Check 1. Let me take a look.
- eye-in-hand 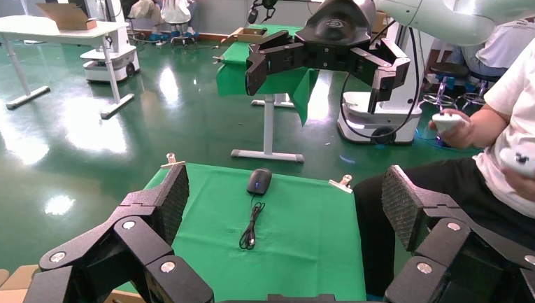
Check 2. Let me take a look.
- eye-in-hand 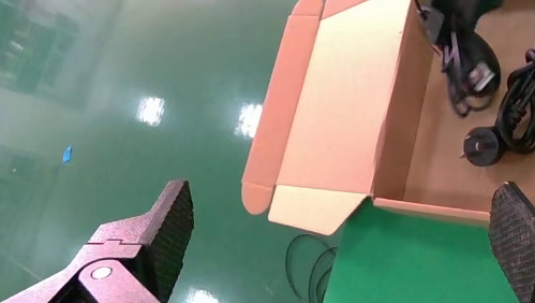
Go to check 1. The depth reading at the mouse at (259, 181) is 3 feet.
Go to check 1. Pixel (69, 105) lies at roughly 10 feet from the camera.
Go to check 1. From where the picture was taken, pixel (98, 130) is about 8 feet away.
